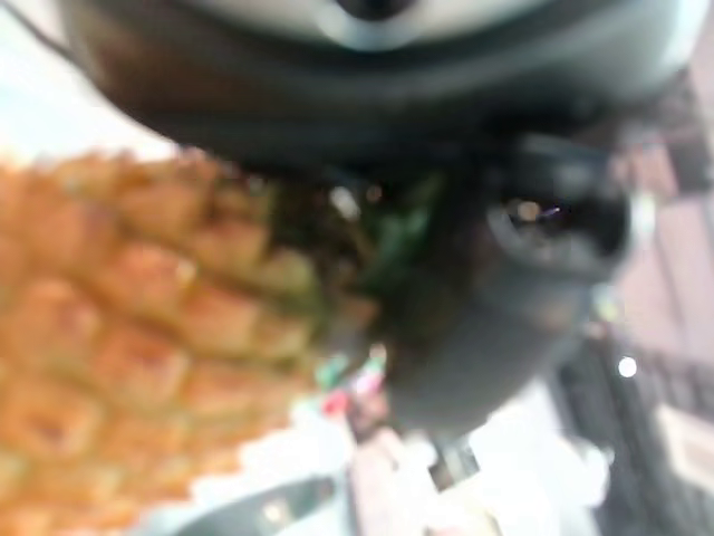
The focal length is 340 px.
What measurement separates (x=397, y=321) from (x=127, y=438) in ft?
0.283

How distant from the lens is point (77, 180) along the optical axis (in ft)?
0.228

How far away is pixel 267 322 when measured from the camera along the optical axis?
80 millimetres

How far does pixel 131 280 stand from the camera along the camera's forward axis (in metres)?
0.083

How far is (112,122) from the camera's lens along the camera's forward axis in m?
0.285

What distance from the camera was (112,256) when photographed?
0.081m

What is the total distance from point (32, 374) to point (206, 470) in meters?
0.052

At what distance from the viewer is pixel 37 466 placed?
8.6 cm

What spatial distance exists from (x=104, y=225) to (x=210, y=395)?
46 millimetres

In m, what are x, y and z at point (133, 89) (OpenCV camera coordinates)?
(-0.036, -0.029, 0.051)

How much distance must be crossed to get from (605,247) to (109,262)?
104mm

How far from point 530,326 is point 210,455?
3.15 inches

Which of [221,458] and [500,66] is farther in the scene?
[221,458]

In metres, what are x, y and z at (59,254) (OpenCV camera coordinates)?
(-0.078, -0.007, 0.084)

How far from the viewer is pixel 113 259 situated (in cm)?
8.2

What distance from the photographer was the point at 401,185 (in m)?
0.069

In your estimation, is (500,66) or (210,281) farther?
(210,281)

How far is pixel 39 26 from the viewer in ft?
0.681

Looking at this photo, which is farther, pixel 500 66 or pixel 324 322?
pixel 324 322

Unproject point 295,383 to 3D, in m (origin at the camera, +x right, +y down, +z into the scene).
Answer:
(-0.019, 0.025, 0.082)

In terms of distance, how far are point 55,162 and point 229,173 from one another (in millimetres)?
39
